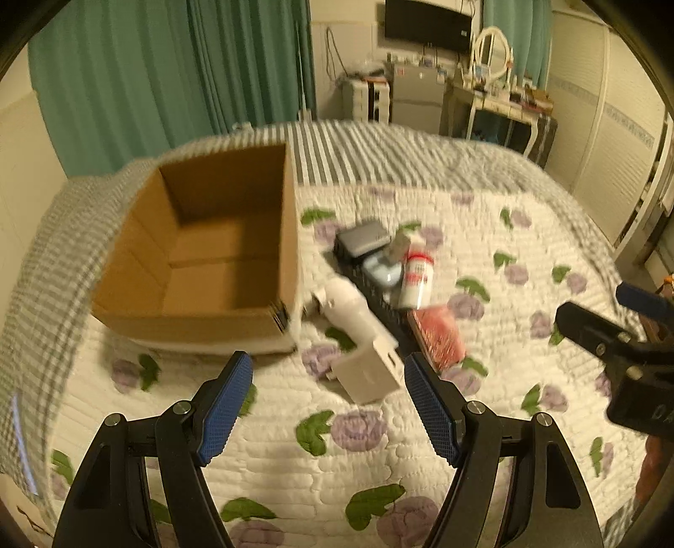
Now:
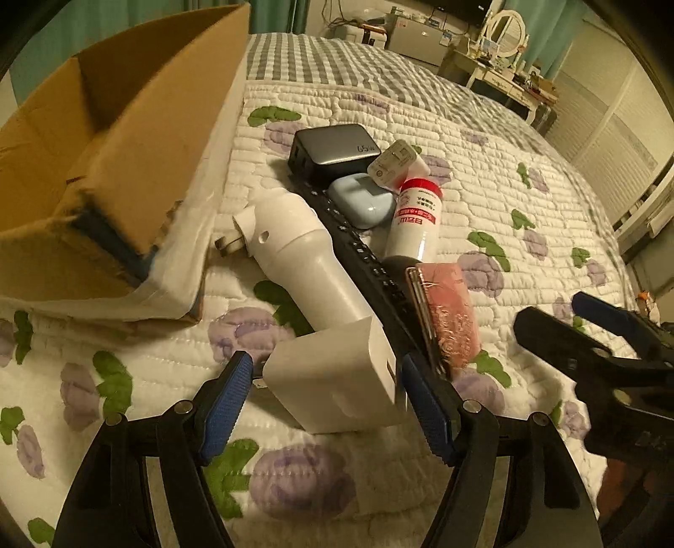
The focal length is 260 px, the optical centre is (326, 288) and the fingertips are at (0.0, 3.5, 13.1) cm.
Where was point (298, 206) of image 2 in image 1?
[346, 286]
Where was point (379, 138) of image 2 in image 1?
[390, 220]
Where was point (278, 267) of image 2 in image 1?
[339, 318]
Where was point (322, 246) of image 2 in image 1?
[362, 305]
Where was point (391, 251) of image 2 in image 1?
[401, 303]
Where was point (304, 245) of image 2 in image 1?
[352, 305]
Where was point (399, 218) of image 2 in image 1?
[405, 282]
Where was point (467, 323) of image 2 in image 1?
[451, 340]
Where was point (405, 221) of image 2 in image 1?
[408, 284]
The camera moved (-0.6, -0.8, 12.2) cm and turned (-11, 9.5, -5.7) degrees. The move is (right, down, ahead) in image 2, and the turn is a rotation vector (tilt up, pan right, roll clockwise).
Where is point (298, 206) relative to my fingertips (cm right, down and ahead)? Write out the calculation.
In image 1: (346, 286)
Lens distortion: too large to triangulate
Estimated depth ≈ 13.6 cm
Right of the camera ≈ -1.5 cm
Down from the camera ≈ -4.5 cm
From the fingertips = (right, down, depth) - fingertips = (-1.5, -4.5, 13.6) - (0.0, 3.5, 13.1) = (-1.5, -8.0, 0.5) cm
Would closing now pinch that exact spot? no
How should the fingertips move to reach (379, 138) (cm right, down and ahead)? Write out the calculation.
In image 1: (390, 220)
Lens distortion: too large to triangulate
Estimated depth ≈ 22.9 cm
Right of the camera ≈ 5.4 cm
Down from the camera ≈ -15.3 cm
From the fingertips = (right, down, depth) - fingertips = (5.4, -15.3, 22.9) - (0.0, 3.5, 13.1) = (5.4, -18.8, 9.8) cm
Would closing now pinch that exact spot? no
